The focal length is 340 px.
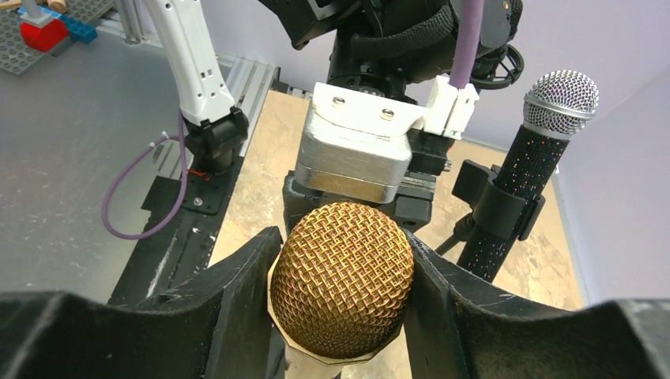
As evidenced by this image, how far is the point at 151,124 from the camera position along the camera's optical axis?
24.84 inches

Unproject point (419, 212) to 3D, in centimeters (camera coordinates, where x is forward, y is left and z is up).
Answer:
(18.8, -4.3, -1.0)

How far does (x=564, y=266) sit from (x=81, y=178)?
2.996ft

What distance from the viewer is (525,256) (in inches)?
27.38

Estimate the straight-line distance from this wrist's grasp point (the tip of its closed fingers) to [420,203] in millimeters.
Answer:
64

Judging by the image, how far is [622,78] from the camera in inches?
27.41

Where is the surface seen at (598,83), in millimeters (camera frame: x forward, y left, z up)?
(710, -538, 232)

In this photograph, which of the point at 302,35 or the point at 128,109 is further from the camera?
the point at 128,109

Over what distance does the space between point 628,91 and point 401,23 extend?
79.4 centimetres

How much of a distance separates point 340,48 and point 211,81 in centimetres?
29.1

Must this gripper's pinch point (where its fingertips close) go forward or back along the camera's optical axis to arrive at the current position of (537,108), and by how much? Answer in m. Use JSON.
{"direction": "forward", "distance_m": 0.114}

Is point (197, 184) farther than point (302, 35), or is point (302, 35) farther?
point (197, 184)

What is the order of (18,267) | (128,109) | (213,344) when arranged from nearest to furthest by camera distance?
(213,344), (18,267), (128,109)

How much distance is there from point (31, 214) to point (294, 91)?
52.9 centimetres

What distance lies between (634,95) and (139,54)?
1042mm

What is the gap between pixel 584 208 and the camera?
76.0 cm

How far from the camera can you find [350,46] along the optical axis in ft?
0.723

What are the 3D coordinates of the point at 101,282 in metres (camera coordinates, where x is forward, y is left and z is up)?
(0.481, 0.340, -0.125)

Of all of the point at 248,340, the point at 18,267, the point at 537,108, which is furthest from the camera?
the point at 18,267

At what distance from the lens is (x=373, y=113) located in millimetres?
135

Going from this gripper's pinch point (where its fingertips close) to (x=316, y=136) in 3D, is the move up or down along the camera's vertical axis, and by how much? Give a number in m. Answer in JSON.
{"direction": "up", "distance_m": 0.047}

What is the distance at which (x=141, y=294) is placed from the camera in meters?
0.486

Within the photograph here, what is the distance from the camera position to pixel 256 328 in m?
0.101

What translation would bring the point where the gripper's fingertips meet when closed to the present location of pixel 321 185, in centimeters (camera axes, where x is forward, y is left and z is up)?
(-0.7, 0.6, 2.9)

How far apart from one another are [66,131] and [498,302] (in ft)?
2.391

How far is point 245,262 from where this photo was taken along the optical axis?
101 millimetres

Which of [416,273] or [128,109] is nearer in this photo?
[416,273]
